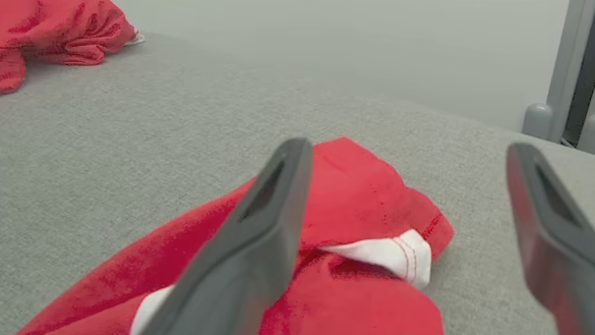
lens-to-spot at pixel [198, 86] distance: 46.7 centimeters
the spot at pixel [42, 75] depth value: 49.6 centimeters
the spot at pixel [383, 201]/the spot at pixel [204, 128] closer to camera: the spot at pixel [383, 201]
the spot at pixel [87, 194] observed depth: 33.7 centimeters
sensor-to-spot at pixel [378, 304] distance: 18.5 centimeters
